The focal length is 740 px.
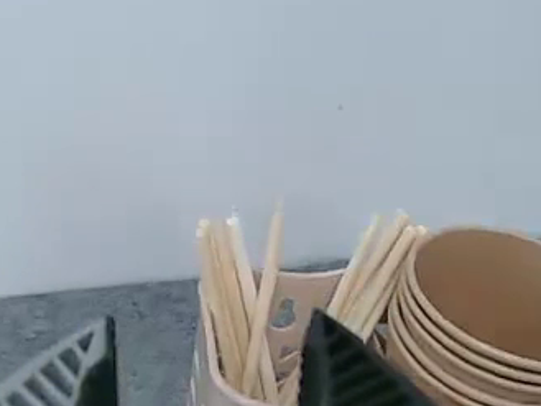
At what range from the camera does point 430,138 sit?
0.570 meters

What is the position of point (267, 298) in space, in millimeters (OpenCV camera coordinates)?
(-1, 37, 290)

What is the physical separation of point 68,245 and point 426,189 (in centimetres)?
28.1

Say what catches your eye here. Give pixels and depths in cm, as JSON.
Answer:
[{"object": "cups", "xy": [508, 314], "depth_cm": 31.8}, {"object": "pale wall", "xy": [147, 18], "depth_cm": 42.6}]

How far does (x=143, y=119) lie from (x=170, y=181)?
0.052 meters

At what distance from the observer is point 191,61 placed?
0.453m

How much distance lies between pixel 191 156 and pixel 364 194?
0.150m

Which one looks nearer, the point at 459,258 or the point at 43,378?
the point at 43,378

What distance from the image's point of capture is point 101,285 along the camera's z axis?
51.2 cm

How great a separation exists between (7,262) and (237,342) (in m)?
0.245

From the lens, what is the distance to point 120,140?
18.12 inches

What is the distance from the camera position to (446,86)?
549 millimetres

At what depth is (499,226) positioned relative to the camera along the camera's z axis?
25.69 inches

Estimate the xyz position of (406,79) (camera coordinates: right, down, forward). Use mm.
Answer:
(93, -85, 531)

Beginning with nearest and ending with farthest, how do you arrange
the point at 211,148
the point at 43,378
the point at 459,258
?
1. the point at 43,378
2. the point at 459,258
3. the point at 211,148

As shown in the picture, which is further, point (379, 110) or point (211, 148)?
point (379, 110)

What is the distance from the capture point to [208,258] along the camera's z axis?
0.920ft

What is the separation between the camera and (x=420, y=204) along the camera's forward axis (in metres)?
0.603
